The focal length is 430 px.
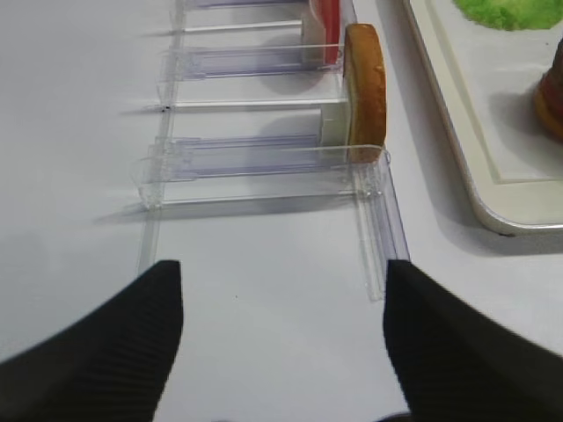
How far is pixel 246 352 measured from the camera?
0.28m

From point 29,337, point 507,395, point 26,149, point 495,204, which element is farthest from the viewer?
point 26,149

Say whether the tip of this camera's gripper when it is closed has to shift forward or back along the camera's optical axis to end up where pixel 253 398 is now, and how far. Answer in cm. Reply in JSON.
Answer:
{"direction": "forward", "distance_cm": 14.4}

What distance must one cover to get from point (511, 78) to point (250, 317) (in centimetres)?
30.6

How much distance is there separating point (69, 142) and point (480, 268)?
0.34 m

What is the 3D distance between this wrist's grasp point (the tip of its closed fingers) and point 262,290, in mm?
182

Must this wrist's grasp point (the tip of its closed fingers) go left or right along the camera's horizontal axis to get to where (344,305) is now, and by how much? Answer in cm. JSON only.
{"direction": "right", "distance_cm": 4.1}

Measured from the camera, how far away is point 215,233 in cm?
32.1

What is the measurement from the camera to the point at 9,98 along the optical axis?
39.5 cm

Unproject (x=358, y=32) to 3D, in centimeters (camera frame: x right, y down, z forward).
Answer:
(5.1, -10.7, 29.1)

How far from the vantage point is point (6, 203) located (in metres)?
0.34

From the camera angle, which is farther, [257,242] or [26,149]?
[26,149]

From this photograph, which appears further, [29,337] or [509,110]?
[509,110]

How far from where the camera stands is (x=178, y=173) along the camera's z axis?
0.35 m

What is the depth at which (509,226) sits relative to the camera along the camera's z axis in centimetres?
30.2

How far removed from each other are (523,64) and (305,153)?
0.22 m

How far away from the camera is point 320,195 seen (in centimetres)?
33.6

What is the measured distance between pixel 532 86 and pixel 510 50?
0.151 ft

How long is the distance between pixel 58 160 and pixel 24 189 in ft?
0.11

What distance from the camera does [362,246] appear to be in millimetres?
312

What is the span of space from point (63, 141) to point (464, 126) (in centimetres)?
33.4

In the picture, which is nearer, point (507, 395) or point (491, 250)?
point (507, 395)

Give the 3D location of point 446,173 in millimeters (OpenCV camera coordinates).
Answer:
(130, -14, 344)

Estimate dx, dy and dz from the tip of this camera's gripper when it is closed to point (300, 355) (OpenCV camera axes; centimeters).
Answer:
(1.0, 7.7, 15.5)

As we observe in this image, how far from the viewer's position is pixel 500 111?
0.37 meters

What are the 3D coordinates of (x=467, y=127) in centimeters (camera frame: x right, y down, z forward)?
(15.1, -5.2, 35.4)

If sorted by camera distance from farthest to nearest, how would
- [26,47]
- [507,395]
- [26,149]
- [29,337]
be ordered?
[26,47] > [26,149] > [29,337] > [507,395]
